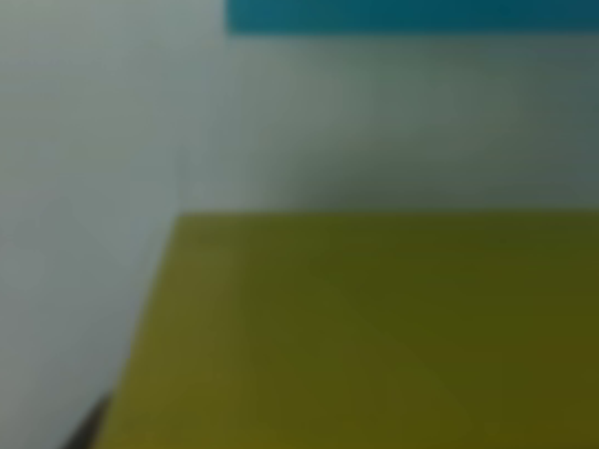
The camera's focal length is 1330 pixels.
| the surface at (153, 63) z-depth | 15 cm |
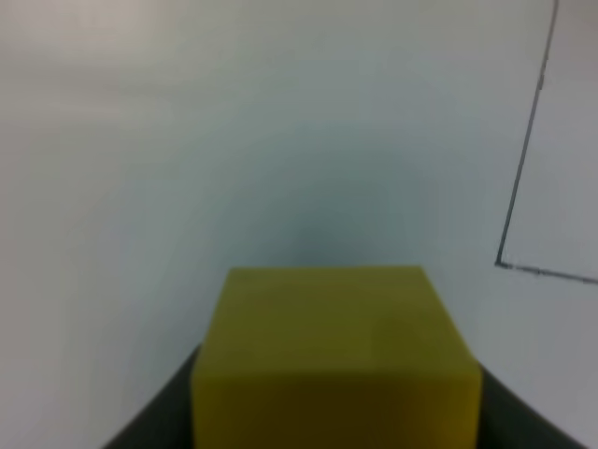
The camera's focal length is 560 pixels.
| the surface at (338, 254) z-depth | 28 cm |
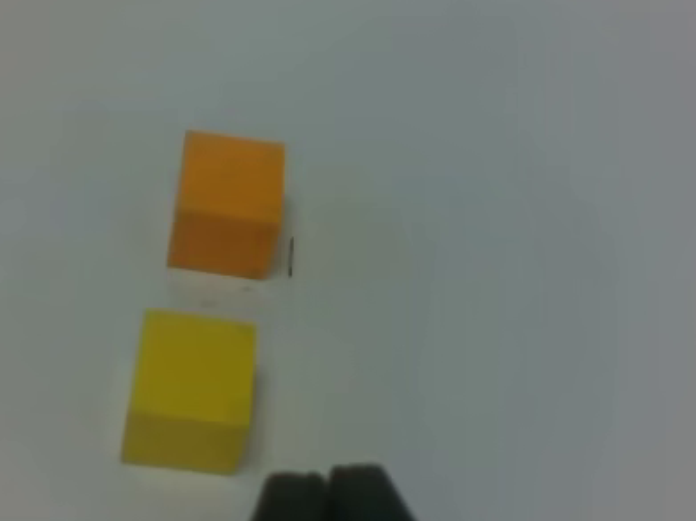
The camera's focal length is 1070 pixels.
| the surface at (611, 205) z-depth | 50 cm |
